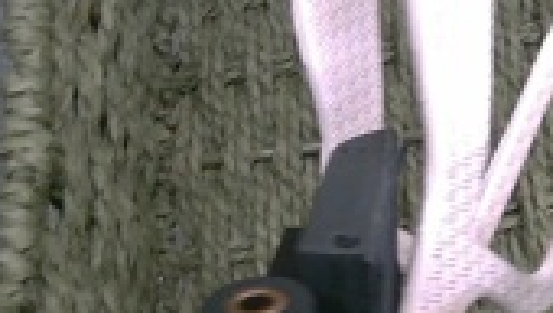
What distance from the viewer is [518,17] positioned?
0.598ft

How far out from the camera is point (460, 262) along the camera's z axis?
0.09 m

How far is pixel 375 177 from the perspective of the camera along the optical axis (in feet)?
0.29

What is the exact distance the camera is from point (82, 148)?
0.447ft

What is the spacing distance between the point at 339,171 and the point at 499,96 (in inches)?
3.97

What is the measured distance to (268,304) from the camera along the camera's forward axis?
75mm

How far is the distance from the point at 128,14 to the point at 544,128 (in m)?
0.10

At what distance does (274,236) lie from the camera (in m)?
0.18

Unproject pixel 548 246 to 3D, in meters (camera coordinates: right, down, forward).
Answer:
(0.067, 0.022, 0.166)

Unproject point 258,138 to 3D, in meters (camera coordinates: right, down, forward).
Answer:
(-0.004, -0.005, 0.184)

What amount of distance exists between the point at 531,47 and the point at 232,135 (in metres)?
0.08

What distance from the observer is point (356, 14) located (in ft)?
0.32

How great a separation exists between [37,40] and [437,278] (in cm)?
7.4

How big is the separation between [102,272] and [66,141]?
1.04 inches

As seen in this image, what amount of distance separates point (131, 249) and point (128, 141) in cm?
2.3

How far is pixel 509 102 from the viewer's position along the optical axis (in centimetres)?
17.7

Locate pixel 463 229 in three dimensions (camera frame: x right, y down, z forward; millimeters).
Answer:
(25, 10, 91)

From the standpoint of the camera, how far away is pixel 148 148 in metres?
0.18
